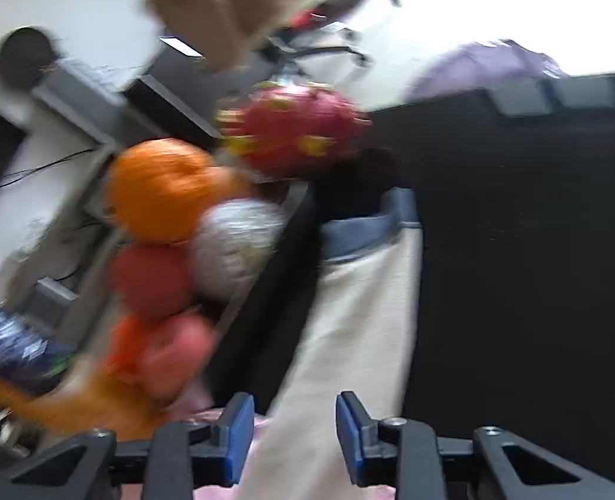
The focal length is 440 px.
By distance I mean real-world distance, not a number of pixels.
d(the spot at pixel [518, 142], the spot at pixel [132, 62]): 2.36 meters
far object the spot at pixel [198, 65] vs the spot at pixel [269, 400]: The spot at pixel [198, 65]
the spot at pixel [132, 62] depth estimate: 2.14 meters
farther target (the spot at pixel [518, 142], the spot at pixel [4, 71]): The spot at pixel [4, 71]
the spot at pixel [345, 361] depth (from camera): 0.28 meters
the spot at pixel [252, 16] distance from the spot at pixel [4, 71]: 1.47 meters
